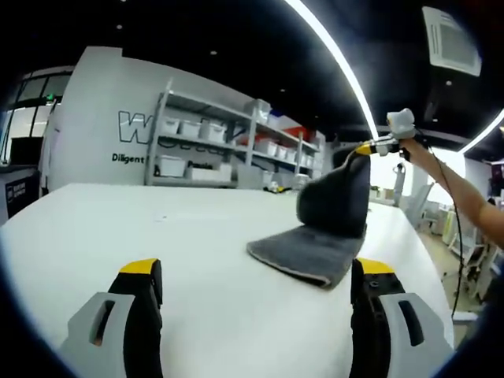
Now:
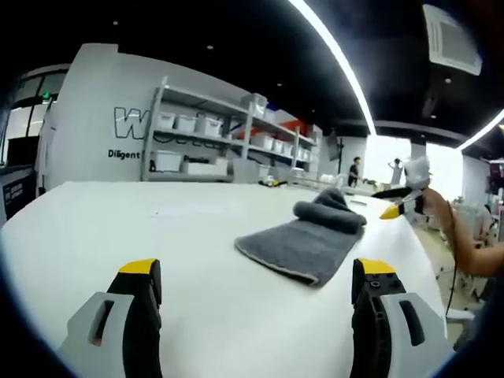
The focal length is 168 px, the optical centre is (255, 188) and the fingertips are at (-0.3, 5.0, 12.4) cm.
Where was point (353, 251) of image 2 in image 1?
[360, 255]
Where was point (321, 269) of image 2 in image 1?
[331, 272]
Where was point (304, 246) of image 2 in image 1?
[312, 250]
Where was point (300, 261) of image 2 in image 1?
[309, 264]
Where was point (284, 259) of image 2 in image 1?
[294, 262]
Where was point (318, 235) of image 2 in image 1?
[325, 240]
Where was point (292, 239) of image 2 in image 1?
[300, 243]
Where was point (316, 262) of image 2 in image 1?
[326, 265]
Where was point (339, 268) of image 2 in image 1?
[347, 271]
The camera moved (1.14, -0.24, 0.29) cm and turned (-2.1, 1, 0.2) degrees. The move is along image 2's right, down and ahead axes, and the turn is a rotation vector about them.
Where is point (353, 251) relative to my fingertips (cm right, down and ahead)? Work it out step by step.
Match in image 1: (360, 255)
Lens distortion: too large to triangulate
Depth ≈ 28.2 cm
Right of the camera ≈ 20.1 cm
Down from the camera ≈ 12.9 cm
From the fingertips = (right, down, depth) - fingertips = (20.1, 12.9, 28.2) - (-0.3, 5.0, 12.4) = (20.4, 7.9, 15.8) cm
Would closing now pinch that exact spot? no
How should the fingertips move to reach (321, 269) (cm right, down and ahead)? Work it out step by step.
Match in image 1: (331, 272)
Lens distortion: too large to triangulate
Depth ≈ 20.9 cm
Right of the camera ≈ 9.5 cm
Down from the camera ≈ 11.8 cm
From the fingertips = (right, down, depth) - fingertips = (9.5, 11.8, 20.9) - (-0.3, 5.0, 12.4) = (9.8, 6.8, 8.5) cm
Would closing now pinch that exact spot? no
